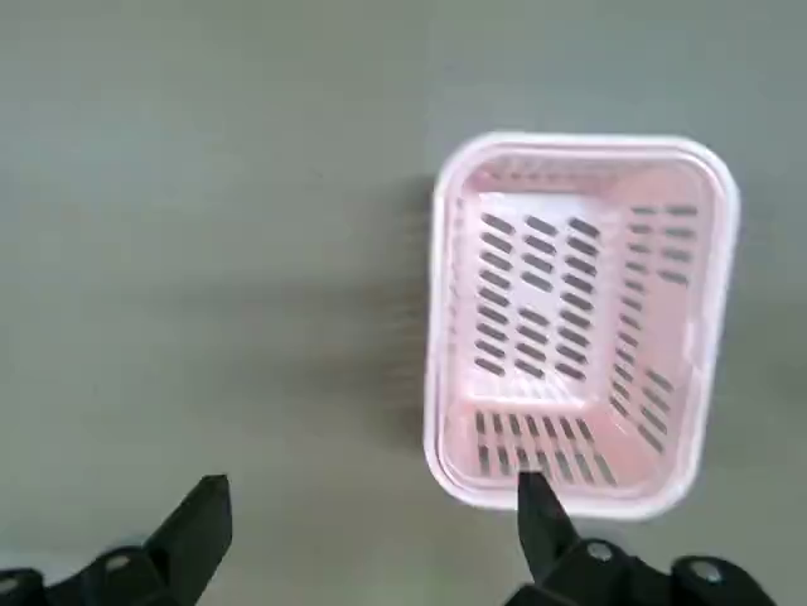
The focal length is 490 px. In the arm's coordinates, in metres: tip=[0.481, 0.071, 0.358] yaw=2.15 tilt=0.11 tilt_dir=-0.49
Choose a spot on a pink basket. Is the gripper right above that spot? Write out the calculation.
Pink basket: pixel (584, 249)
Where the gripper would land: (432, 300)
Error right in the image ≈ 0.149 m
Error up in the image ≈ 0.052 m
Image right, in the arm's axes = (cos(yaw), sin(yaw)) = (cos(2.15), sin(2.15)) = (-0.547, 0.837)
Image up, in the arm's axes = (-sin(yaw), cos(yaw)) = (-0.837, -0.547)
Move = error right * image right + error up * image up = 0.149 * (-0.547, 0.837) + 0.052 * (-0.837, -0.547) = (-0.125, 0.096) m
Goal = tip + move = (0.481, 0.071) + (-0.125, 0.096) = (0.356, 0.167) m
Length of the move = sqrt((-0.125)^2 + 0.096^2) = 0.158 m
Lined up (within 0.02 m)? 0.158 >= 0.02, so no
